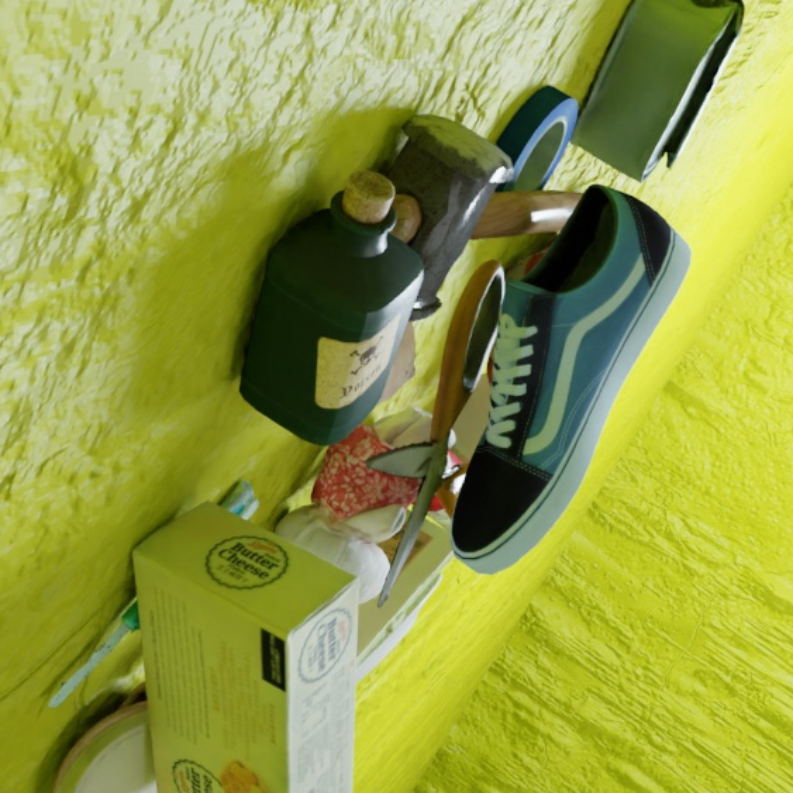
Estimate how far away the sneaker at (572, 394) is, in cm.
76.9
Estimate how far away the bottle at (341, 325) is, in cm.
59.3
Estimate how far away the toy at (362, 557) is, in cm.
83.6
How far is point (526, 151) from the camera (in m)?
0.804
